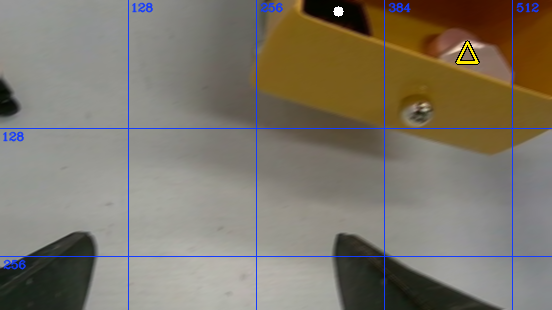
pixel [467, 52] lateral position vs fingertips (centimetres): right: 18.5
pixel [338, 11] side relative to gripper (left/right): right
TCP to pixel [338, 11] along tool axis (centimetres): 24.4
